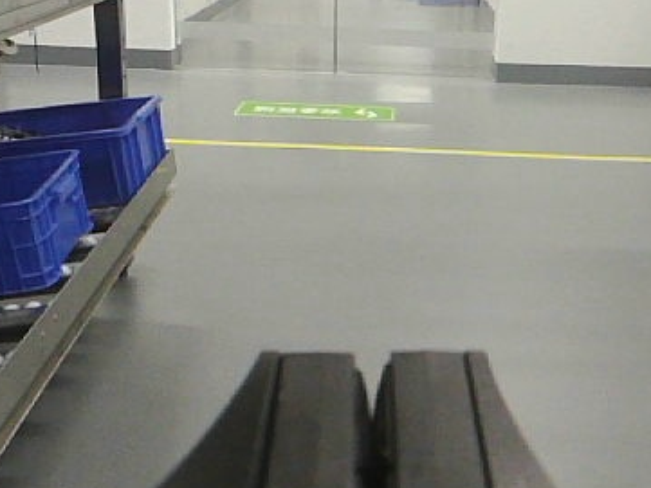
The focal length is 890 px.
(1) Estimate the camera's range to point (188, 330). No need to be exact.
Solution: approximately 7 feet
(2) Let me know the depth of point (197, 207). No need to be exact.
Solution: approximately 10 feet
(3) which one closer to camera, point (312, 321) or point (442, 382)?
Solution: point (442, 382)
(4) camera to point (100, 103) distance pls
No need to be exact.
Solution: approximately 7 feet
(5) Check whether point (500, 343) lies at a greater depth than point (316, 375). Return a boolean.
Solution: true
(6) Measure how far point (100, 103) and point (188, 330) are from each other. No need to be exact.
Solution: approximately 2 feet
